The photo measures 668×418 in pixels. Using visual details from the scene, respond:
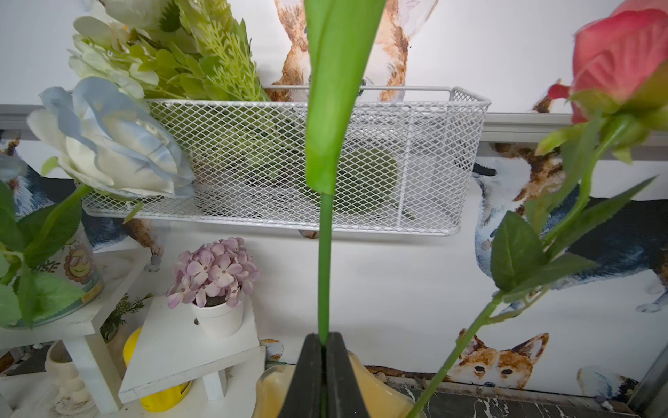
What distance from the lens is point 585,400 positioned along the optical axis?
1.362ft

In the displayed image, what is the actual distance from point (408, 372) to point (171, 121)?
21.03 inches

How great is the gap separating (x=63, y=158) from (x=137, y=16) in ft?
0.31

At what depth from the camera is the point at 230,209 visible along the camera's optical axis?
22.9cm

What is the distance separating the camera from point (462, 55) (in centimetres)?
28.4

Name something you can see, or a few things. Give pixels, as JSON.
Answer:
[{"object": "white mesh basket", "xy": [415, 163]}]

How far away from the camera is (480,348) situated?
1.385ft

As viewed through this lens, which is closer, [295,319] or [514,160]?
[514,160]

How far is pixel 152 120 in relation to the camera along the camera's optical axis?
17.1 centimetres

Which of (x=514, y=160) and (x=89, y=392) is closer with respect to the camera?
(x=514, y=160)

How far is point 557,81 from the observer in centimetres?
28.0

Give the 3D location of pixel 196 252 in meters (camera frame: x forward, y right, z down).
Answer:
(0.292, -0.159, 0.047)

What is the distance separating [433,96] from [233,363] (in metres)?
0.41

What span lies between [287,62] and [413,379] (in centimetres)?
53.9

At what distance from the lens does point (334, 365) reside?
0.07 meters

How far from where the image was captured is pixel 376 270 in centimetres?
39.9

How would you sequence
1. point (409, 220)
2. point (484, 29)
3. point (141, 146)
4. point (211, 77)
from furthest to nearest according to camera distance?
point (484, 29) > point (409, 220) > point (211, 77) > point (141, 146)

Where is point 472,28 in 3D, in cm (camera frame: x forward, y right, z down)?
(27.4, 17.5, -20.1)
